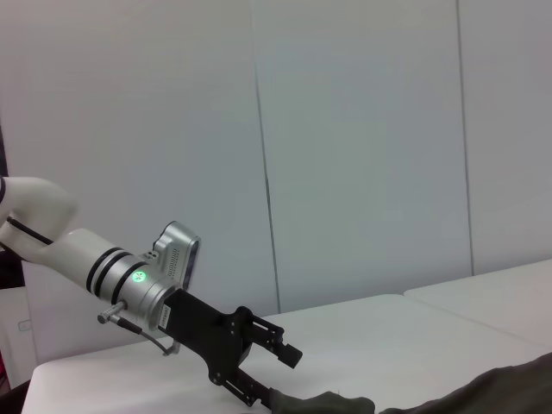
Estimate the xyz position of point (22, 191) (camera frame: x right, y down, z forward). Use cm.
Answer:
(-27.2, -1.9, 55.6)

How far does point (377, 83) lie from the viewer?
0.966 m

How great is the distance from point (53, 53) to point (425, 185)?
686 mm

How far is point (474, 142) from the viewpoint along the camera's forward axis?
40.62 inches

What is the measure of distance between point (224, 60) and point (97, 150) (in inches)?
10.11

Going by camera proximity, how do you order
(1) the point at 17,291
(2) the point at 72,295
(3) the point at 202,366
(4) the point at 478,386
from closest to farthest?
(4) the point at 478,386
(3) the point at 202,366
(2) the point at 72,295
(1) the point at 17,291

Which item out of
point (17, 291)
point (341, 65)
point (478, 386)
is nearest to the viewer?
point (478, 386)

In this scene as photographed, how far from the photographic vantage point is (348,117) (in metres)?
0.958

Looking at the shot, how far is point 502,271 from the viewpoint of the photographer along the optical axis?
40.72 inches

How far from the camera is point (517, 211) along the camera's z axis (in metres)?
1.071

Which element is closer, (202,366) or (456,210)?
(202,366)

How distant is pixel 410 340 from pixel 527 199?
53.8 centimetres

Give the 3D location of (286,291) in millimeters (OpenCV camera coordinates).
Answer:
(10, 152, 956)

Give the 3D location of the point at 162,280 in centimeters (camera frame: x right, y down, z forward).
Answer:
(-12.3, 7.4, 54.1)

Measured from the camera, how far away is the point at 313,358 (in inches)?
26.18

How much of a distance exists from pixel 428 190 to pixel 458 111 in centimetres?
16.2

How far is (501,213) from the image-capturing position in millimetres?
1062

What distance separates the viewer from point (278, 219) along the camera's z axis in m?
0.941

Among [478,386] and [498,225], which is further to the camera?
[498,225]

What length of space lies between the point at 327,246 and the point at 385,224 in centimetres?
12.2

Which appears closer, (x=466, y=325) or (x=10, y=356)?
(x=466, y=325)

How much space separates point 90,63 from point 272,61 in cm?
29.8

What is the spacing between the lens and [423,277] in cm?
102.5
